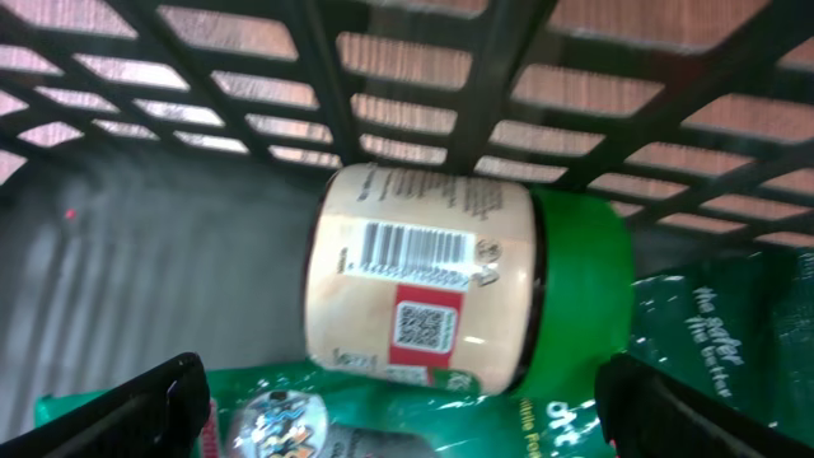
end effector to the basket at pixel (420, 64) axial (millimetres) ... 17
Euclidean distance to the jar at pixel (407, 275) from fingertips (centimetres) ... 2.4
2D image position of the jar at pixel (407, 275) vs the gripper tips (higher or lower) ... higher
